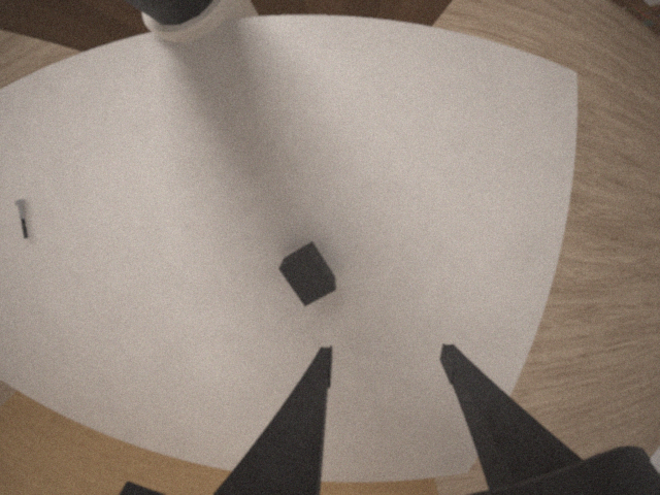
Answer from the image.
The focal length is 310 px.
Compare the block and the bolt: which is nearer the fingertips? Nearer: the block
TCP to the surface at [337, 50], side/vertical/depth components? Go 2.3 cm left, 16.3 cm up and 15.4 cm forward.
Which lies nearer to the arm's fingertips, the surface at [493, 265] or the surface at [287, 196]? Closer one's the surface at [287, 196].
